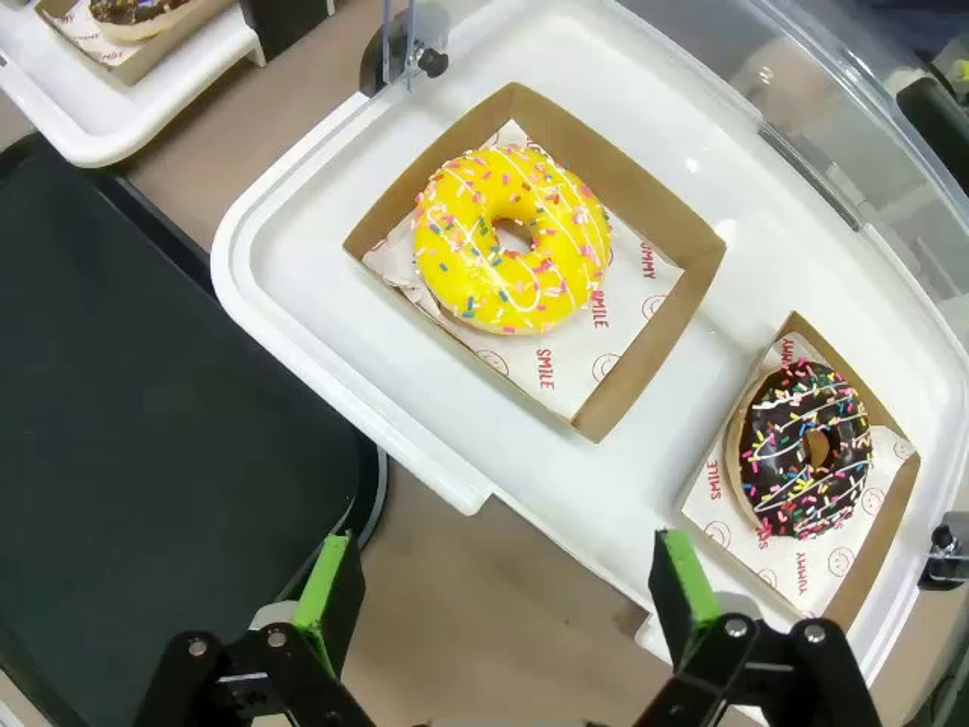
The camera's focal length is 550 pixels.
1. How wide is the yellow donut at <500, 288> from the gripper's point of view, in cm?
~8cm
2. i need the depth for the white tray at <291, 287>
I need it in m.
~0.23m
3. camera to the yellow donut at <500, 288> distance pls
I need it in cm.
~21cm
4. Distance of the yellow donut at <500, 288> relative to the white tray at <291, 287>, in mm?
~91mm
